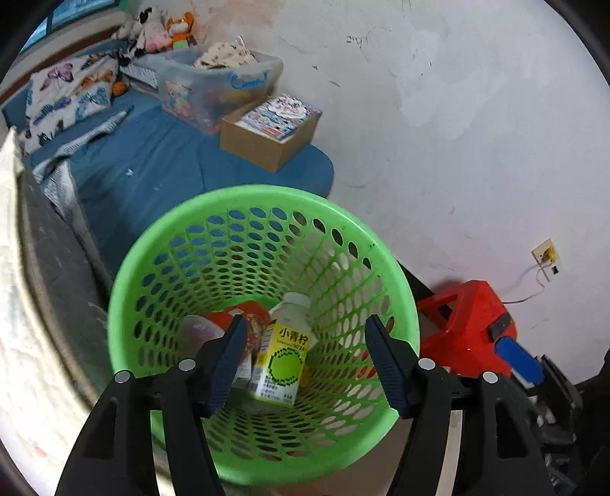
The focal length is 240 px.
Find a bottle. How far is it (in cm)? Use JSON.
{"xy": [289, 338], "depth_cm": 28.1}
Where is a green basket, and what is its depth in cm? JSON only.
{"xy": [231, 245], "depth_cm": 27.4}
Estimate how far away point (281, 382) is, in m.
0.25
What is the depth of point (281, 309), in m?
0.33
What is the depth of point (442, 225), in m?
0.69
